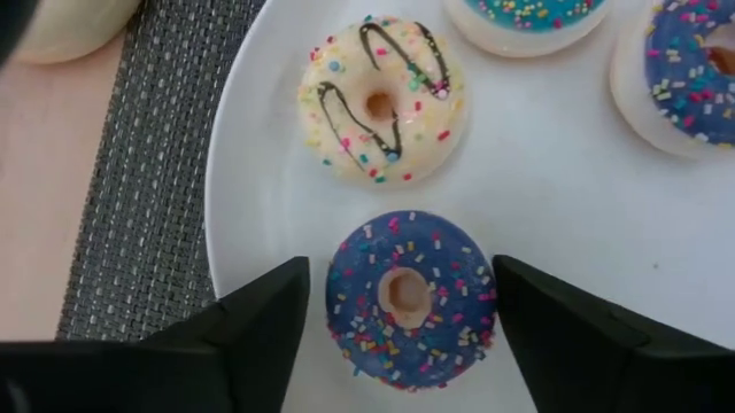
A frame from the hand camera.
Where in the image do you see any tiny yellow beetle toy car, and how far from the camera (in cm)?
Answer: Tiny yellow beetle toy car not visible.
How much distance separates the camera from the dark blue sprinkled donut at (410, 295)? Report lengths in cm.
Answer: Approximately 9 centimetres.
